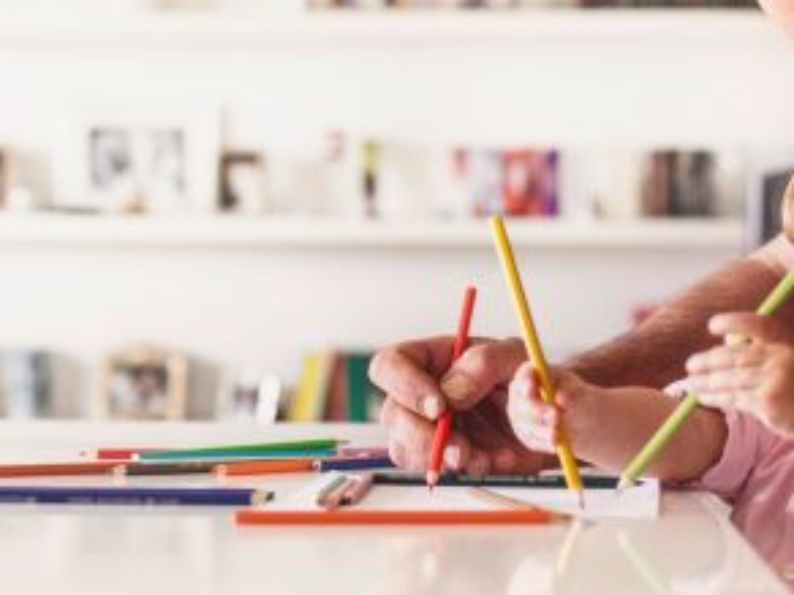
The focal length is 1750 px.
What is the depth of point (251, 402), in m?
4.82
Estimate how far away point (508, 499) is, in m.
1.05
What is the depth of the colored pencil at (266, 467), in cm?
122.3
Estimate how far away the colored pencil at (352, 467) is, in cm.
126.9
